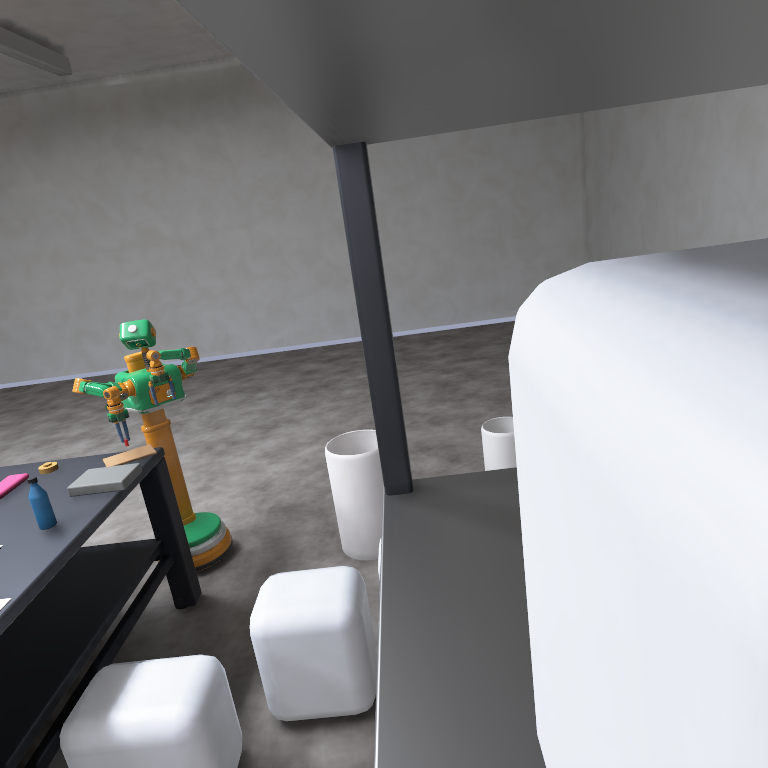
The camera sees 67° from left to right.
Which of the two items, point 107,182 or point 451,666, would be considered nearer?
point 451,666

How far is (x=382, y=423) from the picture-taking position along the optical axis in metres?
0.958

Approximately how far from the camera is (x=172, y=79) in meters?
7.651

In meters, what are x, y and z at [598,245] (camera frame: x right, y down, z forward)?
(2.908, -1.877, 7.783)

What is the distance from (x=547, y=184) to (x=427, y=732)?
8.357 meters

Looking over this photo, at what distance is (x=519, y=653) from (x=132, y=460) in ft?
7.927

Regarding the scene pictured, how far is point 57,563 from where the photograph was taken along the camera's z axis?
6.254 ft

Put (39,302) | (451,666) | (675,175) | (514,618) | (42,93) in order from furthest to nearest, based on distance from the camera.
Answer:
1. (39,302)
2. (42,93)
3. (675,175)
4. (514,618)
5. (451,666)

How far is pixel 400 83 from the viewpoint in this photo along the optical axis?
0.468 meters

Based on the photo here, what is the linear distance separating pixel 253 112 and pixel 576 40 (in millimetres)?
8327

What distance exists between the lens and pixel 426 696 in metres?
0.583

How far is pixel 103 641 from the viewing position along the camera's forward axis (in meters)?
2.780

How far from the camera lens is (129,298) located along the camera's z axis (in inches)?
335.89

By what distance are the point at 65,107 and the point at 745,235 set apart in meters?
8.268

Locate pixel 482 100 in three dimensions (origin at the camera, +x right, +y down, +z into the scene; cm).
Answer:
(10.5, -30.3, 61.4)

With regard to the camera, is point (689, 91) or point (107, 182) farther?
point (107, 182)

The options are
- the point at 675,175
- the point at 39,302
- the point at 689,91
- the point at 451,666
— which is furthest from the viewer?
the point at 39,302

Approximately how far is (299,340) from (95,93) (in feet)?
14.005

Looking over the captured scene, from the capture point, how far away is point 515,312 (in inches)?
335.16

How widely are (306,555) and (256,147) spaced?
6.407m

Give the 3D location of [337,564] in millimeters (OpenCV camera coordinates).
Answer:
(-253, 981, 3122)

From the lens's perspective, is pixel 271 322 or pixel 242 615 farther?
pixel 271 322

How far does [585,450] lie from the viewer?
0.211 m
